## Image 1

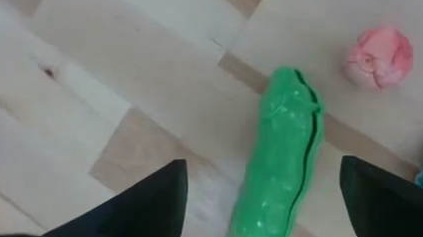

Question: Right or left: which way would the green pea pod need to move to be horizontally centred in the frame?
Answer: left

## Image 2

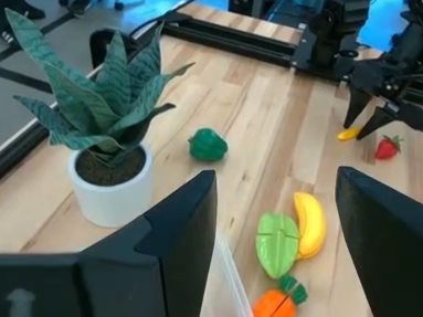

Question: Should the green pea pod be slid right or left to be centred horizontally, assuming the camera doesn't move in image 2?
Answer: left

